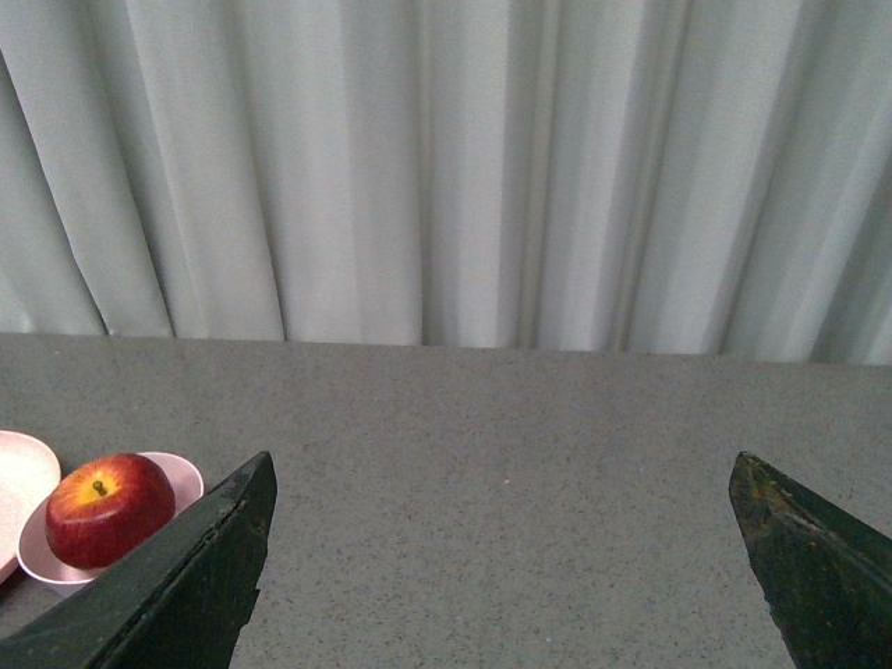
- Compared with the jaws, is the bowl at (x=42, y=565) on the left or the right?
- The bowl at (x=42, y=565)? left.
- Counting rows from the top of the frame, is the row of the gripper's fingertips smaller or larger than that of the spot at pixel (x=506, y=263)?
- The row number is larger for the gripper's fingertips.
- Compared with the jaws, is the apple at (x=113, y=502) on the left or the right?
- The apple at (x=113, y=502)? left.
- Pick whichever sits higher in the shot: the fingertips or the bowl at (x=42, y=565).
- The fingertips are higher in the shot.
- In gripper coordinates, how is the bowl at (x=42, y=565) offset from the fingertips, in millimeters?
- Move 291mm to the left, 257mm down and 177mm forward.
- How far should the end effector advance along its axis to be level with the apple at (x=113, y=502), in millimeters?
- Roughly 189mm ahead of the tips.
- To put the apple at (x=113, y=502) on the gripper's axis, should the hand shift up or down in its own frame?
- Move the gripper down.
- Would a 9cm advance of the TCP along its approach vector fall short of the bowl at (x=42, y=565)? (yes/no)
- yes
